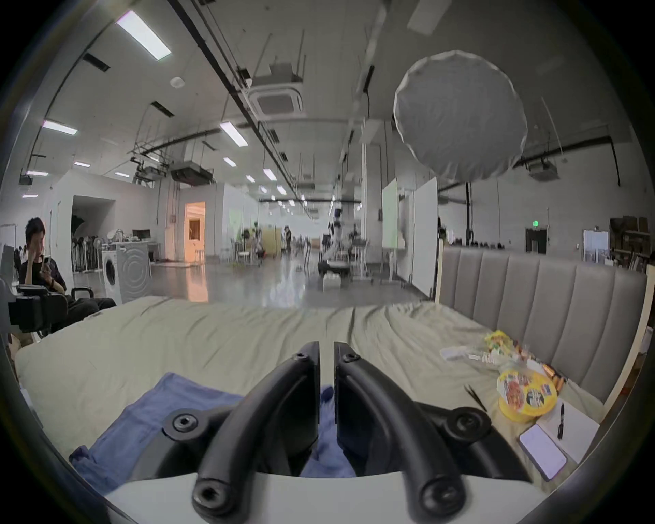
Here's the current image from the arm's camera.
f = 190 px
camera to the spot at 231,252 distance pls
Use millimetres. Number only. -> 6521
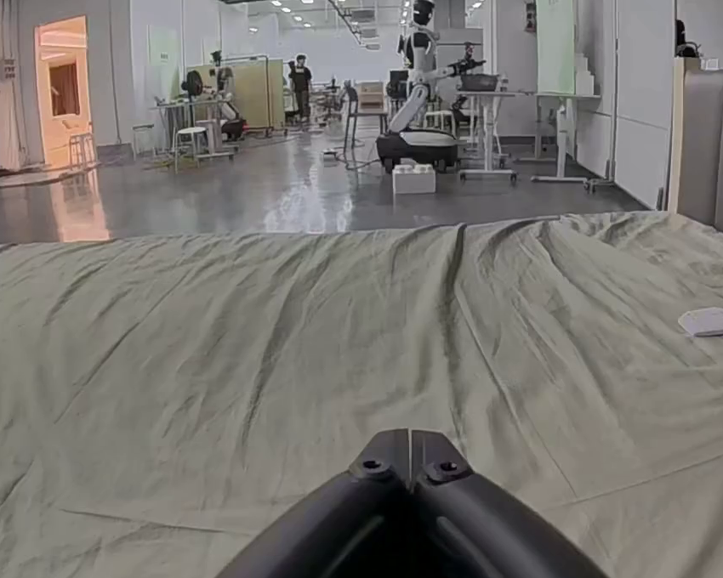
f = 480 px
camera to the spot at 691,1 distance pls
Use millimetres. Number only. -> 6418
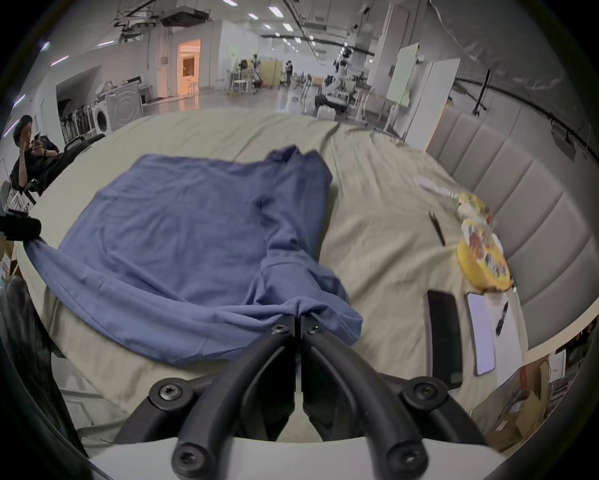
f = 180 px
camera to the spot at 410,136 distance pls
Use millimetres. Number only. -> 2431
